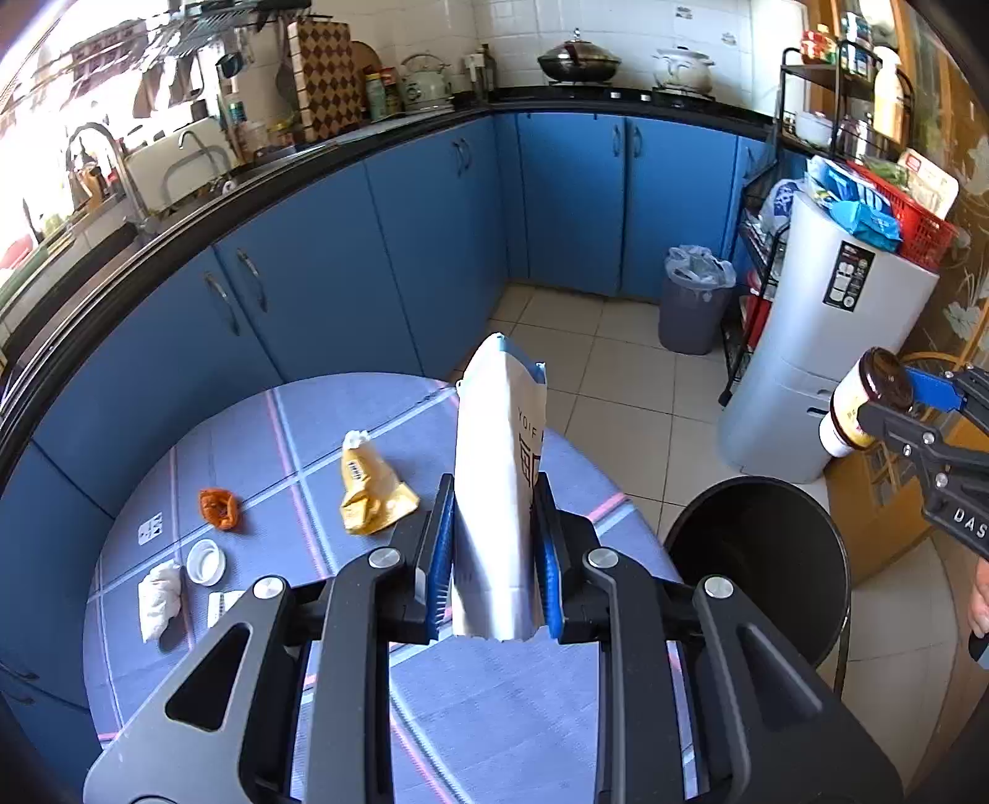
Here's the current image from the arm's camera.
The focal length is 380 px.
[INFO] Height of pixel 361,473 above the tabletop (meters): 0.021
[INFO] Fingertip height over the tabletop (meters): 0.122
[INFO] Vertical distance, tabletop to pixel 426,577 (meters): 0.165
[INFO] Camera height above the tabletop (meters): 0.241
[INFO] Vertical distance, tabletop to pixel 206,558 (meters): 0.000
